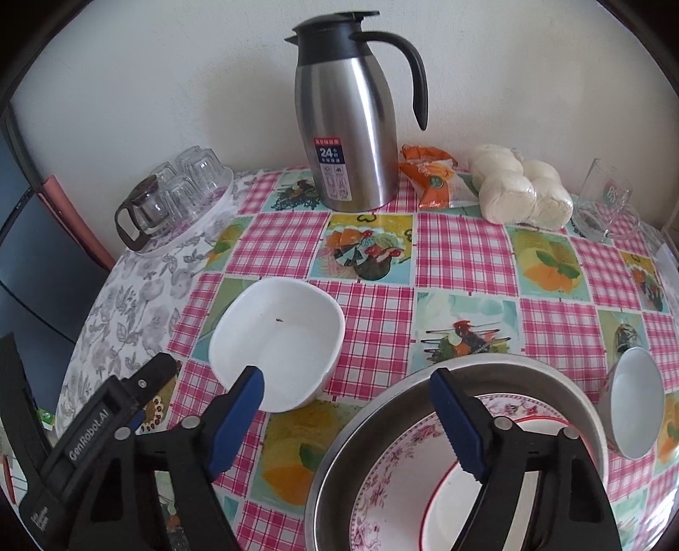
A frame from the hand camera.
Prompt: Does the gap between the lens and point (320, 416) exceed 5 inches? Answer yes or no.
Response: Yes

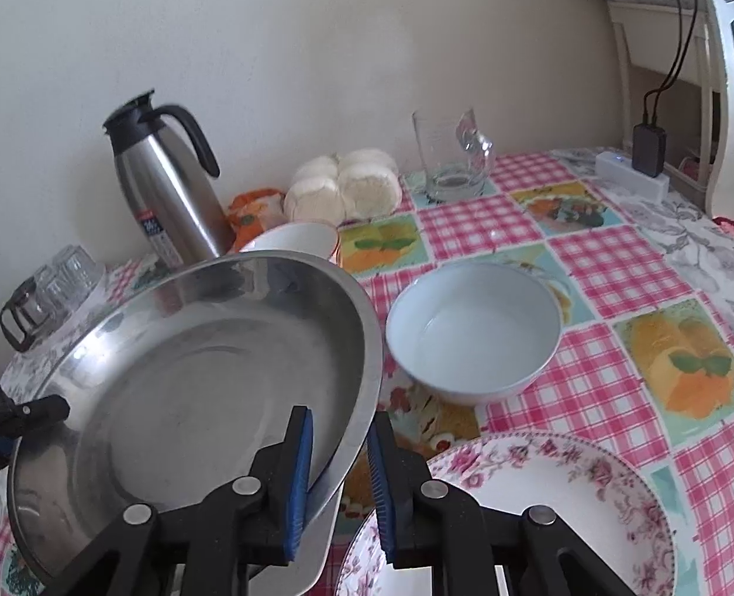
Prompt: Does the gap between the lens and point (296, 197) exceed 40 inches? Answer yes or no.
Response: No

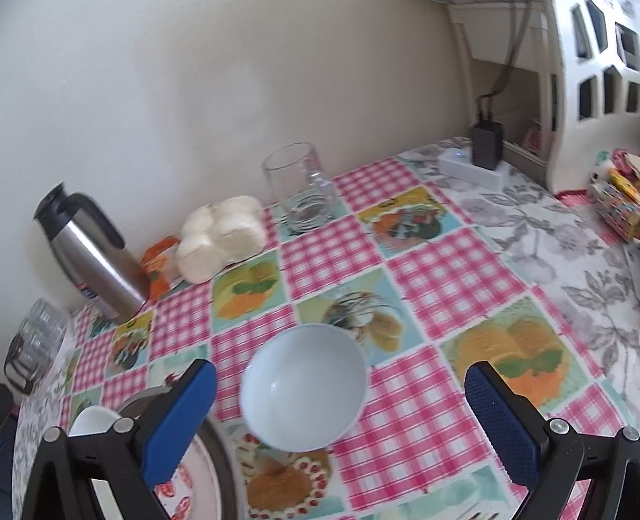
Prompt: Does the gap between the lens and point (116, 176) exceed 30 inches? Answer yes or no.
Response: No

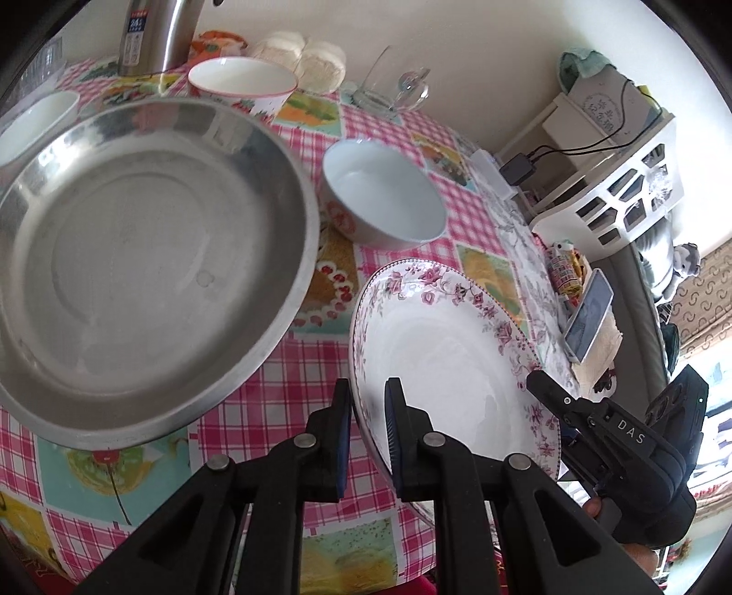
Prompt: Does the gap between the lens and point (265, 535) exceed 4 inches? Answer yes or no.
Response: No

